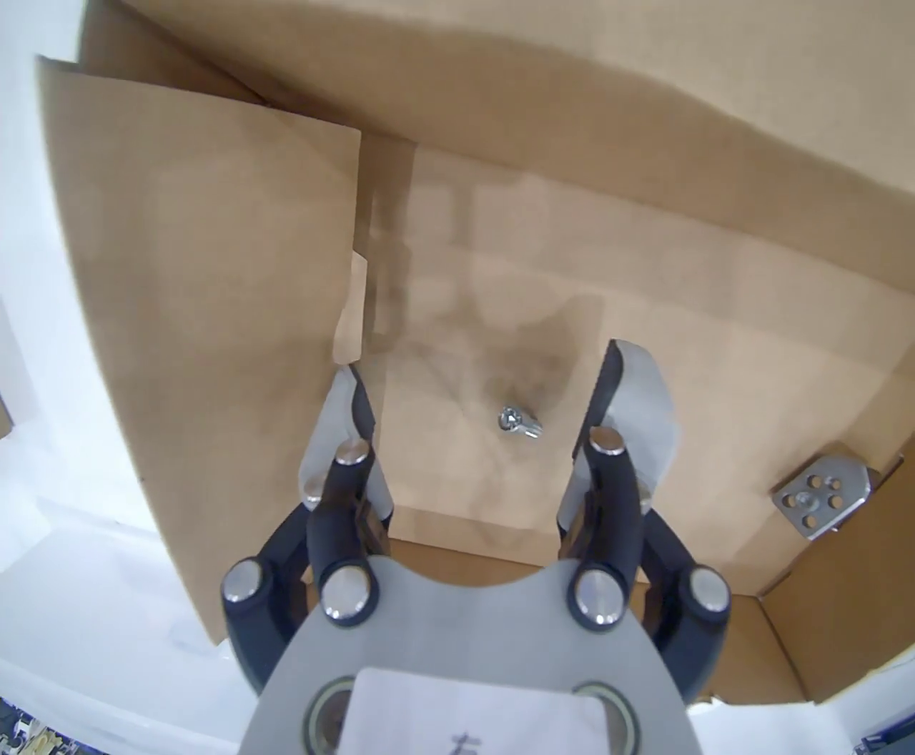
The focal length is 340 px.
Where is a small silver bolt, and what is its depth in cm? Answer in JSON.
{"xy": [520, 420], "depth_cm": 15.0}
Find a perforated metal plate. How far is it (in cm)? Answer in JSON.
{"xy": [822, 496], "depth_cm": 15.1}
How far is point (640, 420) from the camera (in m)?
0.09
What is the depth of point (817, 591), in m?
0.18
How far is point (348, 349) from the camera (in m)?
0.11
